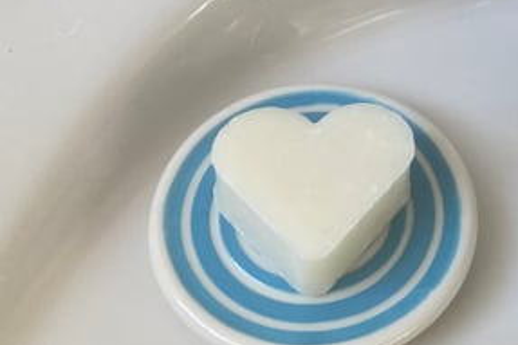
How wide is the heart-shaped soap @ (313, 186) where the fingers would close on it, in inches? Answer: 2 inches
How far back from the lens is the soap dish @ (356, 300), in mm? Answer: 484 millimeters
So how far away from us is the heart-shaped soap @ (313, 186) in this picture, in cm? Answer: 48 centimeters
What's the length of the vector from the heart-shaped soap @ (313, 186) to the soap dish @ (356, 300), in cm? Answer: 4 centimeters
